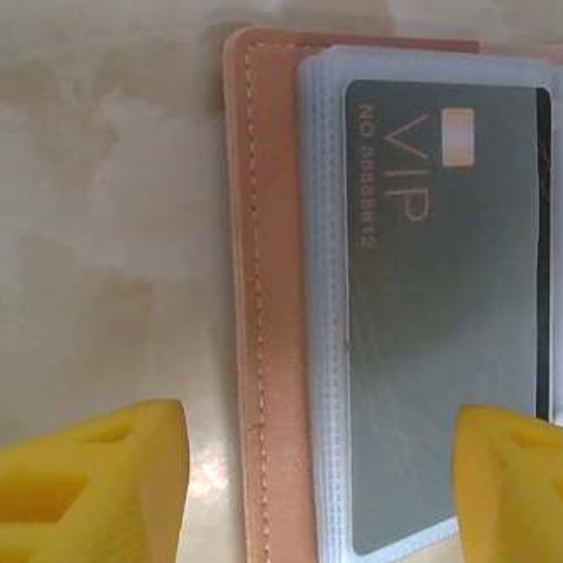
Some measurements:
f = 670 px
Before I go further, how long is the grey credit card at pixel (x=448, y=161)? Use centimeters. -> Around 8.5 cm
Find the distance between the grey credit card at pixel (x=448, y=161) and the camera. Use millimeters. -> Around 126 mm
